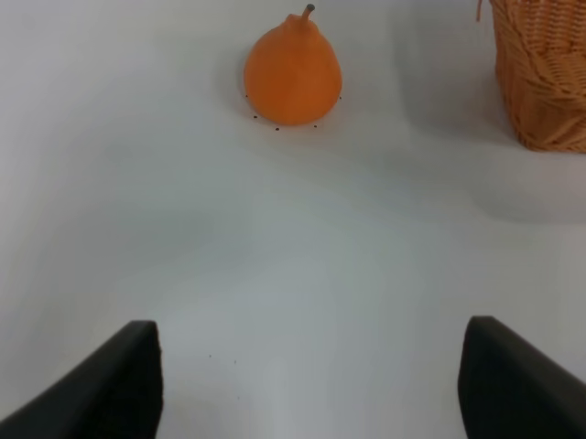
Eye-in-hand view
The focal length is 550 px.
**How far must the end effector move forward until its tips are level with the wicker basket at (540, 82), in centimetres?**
27.2 centimetres

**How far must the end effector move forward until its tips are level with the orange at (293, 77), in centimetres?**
35.3 centimetres

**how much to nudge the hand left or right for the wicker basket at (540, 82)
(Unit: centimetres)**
15.8 centimetres right

